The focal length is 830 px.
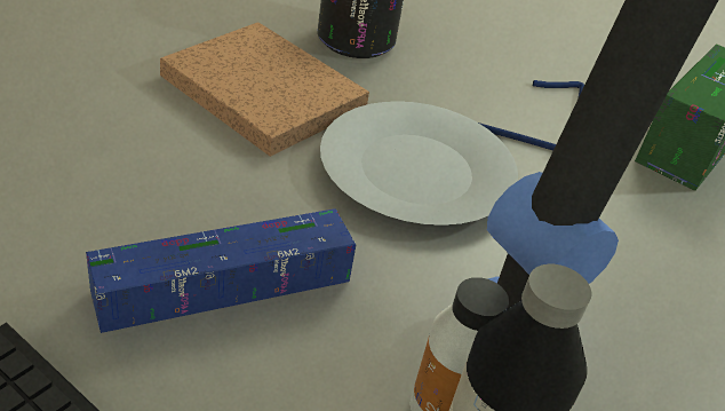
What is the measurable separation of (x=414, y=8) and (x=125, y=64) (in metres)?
0.347

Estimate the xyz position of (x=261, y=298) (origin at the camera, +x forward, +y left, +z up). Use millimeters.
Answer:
(595, 73, -67)

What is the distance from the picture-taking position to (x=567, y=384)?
41.4 centimetres

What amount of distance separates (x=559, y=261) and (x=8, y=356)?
343mm

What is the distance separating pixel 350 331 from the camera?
1.927ft

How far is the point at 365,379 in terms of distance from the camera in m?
0.557

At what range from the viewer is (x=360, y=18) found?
836 mm

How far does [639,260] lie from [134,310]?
0.403 metres

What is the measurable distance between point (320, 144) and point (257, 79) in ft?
0.343

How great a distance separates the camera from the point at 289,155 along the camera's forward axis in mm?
732

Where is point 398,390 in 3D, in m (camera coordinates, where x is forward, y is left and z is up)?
(0.554, -0.024, -0.123)

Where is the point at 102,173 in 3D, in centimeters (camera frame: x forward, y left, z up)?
(67.8, 21.4, 2.7)

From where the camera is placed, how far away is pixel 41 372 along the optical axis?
1.652 ft

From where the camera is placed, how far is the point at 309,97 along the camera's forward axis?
30.16 inches

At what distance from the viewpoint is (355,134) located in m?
0.750

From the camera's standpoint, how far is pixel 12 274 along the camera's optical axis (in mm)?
582
